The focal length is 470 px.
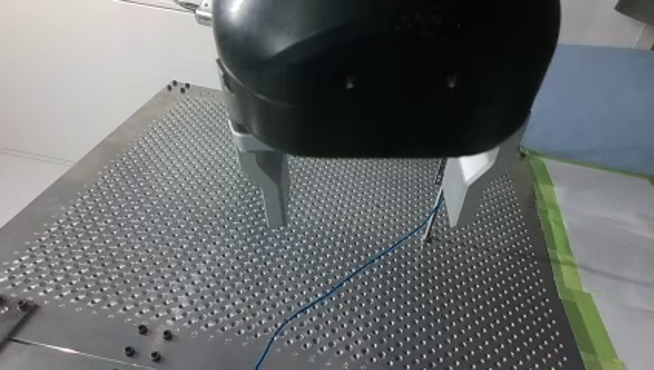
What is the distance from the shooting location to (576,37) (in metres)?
1.50

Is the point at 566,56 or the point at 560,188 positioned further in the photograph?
the point at 566,56

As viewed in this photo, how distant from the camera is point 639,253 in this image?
812 millimetres

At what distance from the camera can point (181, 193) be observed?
0.76 m

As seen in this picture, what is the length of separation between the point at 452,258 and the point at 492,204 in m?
0.20

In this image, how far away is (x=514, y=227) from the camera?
2.648 feet

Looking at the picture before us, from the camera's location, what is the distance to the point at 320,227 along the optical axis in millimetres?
736

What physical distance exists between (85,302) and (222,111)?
0.55 m

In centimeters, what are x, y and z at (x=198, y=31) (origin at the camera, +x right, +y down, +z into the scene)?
(-42.3, -53.1, 148.4)

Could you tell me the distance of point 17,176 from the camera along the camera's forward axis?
180.6 cm

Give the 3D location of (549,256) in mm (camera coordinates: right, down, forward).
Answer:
(348, 91, 754)

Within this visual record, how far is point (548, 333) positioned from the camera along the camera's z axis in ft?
2.04

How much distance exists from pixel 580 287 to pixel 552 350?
15.5 centimetres

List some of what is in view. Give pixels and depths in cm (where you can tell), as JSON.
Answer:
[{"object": "cable", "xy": [361, 267]}, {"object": "slim rod", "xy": [429, 227], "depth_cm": 73.8}]

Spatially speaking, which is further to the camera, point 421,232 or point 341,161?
point 341,161

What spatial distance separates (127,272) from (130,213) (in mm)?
124

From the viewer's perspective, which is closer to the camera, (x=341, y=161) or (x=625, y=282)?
(x=625, y=282)

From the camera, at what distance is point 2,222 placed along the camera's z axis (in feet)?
5.25
